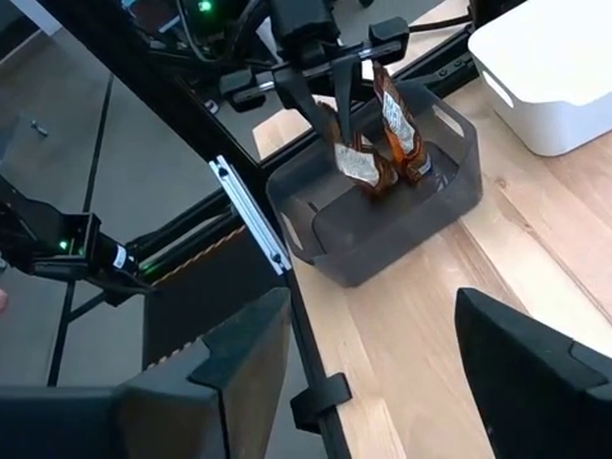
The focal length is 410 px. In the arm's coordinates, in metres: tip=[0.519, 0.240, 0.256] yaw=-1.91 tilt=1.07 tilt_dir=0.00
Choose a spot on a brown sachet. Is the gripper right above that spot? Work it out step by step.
Brown sachet: at (412, 160)
Spot straight below the gripper: (537, 439)
Gap right in the image ≈ -0.047 m
Gap up in the image ≈ 0.263 m
Image right, in the arm's axes = (cos(yaw), sin(yaw)) = (cos(-1.91), sin(-1.91)) = (-0.333, -0.943)
Image up, in the arm's axes = (-sin(yaw), cos(yaw)) = (0.943, -0.333)
Move = gap right × image right + gap up × image up = -0.047 × (-0.333, -0.943) + 0.263 × (0.943, -0.333) = (0.264, -0.043) m
Target = tip + move = (0.519, 0.240) + (0.264, -0.043) = (0.783, 0.197) m
Length of the move = √(0.264² + (-0.043)²) = 0.267 m
Lined up (within 0.02 m)? 0.267 ≥ 0.02, so no
